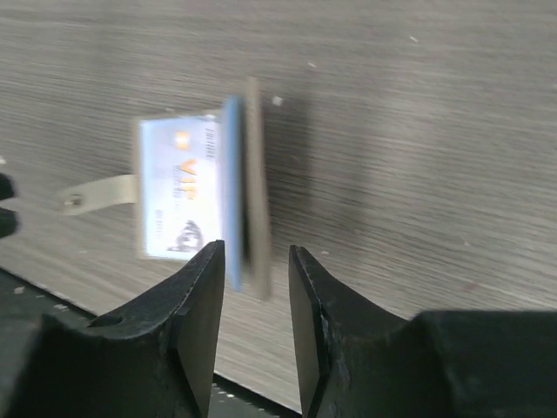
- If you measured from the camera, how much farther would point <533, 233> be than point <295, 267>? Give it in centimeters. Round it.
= 7
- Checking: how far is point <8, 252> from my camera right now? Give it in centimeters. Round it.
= 34
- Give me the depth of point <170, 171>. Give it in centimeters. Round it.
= 25
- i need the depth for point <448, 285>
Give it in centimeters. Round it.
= 20
